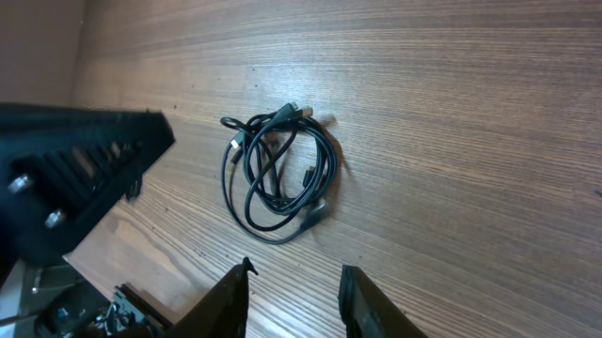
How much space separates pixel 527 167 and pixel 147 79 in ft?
2.091

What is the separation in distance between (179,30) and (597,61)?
58.8cm

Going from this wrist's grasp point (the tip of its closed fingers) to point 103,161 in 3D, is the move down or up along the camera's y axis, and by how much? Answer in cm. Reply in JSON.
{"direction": "up", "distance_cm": 3.8}

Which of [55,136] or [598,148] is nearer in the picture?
[55,136]

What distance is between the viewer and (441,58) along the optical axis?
1.037 feet

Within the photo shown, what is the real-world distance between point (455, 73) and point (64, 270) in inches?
103.84

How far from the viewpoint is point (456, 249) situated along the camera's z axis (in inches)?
11.76

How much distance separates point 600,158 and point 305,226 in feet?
0.954

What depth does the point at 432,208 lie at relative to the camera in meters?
0.313

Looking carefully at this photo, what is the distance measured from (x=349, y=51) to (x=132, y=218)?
1.719ft

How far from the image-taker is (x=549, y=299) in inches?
10.17

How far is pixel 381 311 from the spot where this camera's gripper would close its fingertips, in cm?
3.5

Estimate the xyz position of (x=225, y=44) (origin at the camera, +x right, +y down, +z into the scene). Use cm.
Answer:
(-11.8, -20.1, 49.3)

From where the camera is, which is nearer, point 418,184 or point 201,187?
point 418,184

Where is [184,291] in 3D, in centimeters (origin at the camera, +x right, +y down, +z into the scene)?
(-19.2, 20.9, 51.4)

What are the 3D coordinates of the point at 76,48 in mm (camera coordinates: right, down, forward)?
(-579, -314, 790)

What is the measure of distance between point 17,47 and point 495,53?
95.0 cm

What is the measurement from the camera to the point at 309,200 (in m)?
0.376

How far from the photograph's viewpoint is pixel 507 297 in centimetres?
27.4

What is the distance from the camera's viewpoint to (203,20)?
1.726ft

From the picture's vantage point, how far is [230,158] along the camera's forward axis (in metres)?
0.473

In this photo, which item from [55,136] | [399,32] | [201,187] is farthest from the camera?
[201,187]

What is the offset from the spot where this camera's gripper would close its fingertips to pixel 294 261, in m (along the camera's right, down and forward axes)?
(-0.004, 0.087, 0.304)

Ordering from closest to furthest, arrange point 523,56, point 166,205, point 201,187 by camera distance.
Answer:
point 523,56
point 201,187
point 166,205

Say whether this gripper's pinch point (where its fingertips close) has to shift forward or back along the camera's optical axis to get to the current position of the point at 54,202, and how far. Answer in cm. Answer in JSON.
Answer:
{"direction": "forward", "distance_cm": 3.8}

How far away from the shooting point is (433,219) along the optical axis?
31.2 cm

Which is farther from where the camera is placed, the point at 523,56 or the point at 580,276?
the point at 523,56
